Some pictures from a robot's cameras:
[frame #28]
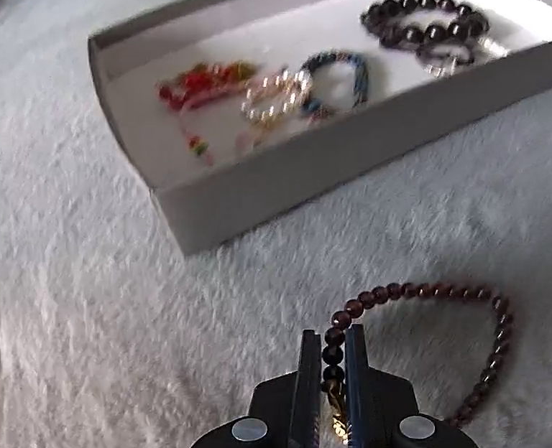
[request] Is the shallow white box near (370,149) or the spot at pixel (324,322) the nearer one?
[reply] The spot at pixel (324,322)
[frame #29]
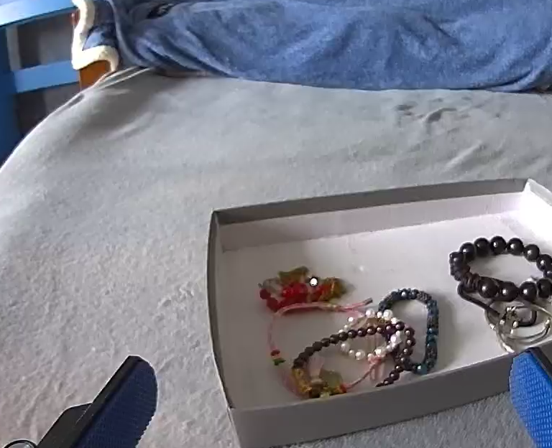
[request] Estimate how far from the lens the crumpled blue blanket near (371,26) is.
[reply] 91.2 cm
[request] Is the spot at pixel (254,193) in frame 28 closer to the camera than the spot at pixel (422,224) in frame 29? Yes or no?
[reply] Yes
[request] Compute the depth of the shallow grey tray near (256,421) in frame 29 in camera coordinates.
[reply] 18.1 cm
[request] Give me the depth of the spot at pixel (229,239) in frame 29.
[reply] 34.6 cm
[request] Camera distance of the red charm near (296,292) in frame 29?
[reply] 28.7 cm
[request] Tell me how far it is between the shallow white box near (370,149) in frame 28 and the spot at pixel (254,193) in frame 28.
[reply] 5.1 cm
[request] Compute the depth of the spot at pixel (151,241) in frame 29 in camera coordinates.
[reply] 36.9 cm
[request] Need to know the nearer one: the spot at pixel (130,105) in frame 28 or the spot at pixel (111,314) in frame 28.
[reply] The spot at pixel (111,314) in frame 28
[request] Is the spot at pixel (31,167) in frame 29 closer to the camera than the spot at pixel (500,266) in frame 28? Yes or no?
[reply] No
